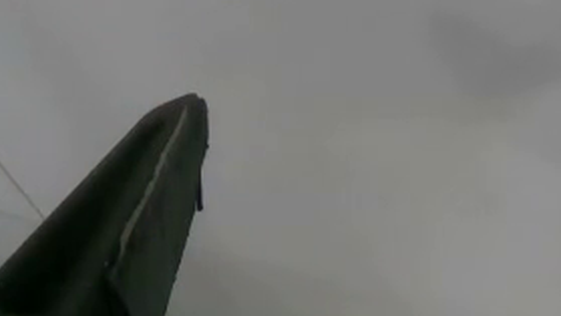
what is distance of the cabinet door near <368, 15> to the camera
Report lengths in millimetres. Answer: roughly 244mm
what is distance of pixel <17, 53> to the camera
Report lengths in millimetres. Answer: roughly 358mm
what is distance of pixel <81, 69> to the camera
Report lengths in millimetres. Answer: roughly 347mm
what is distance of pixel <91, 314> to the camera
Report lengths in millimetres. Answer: roughly 86mm
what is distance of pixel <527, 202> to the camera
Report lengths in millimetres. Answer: roughly 294mm
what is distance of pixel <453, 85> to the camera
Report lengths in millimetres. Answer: roughly 255mm
